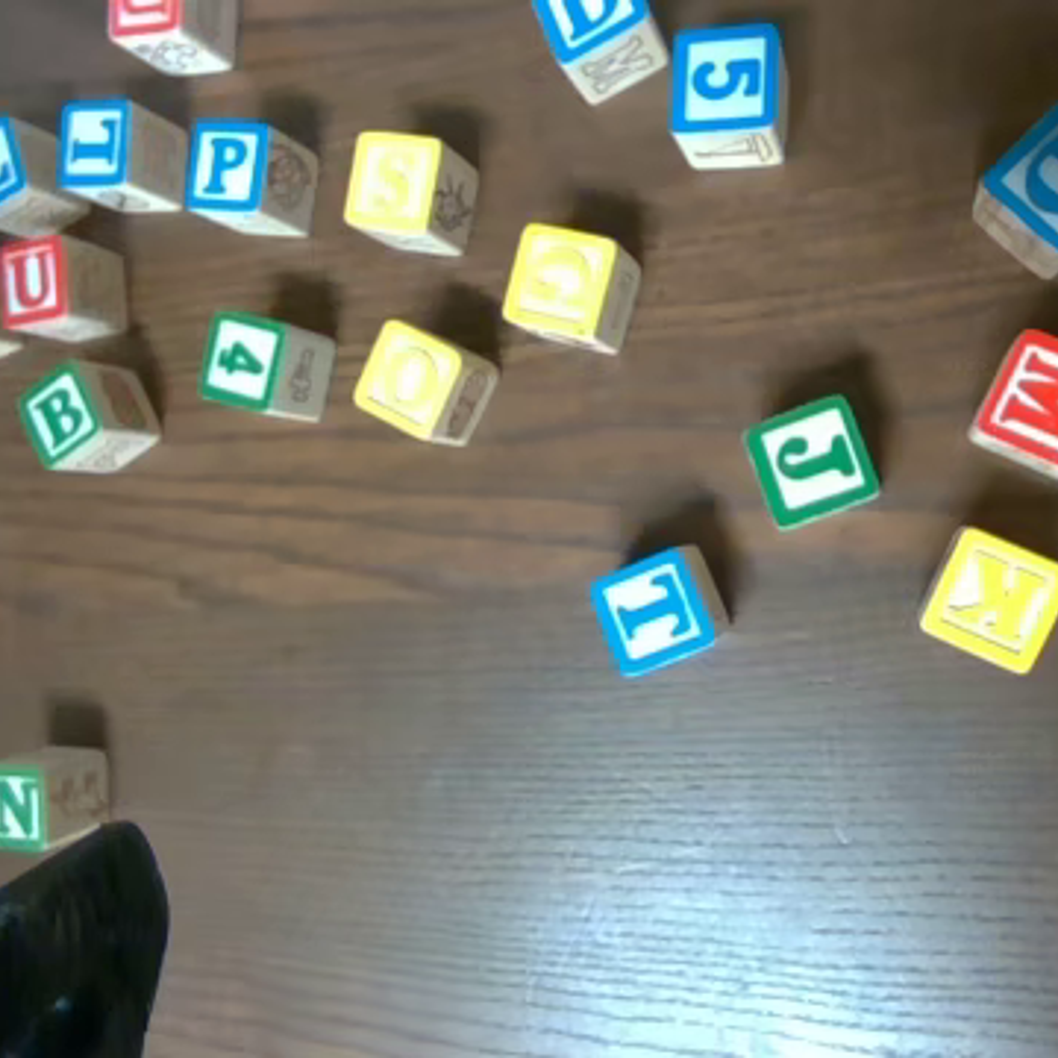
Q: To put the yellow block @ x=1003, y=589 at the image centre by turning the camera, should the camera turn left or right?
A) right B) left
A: A)
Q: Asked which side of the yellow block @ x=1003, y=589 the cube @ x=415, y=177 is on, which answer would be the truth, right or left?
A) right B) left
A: B)
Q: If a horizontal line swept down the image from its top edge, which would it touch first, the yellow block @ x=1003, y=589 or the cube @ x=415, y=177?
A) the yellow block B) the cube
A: B)
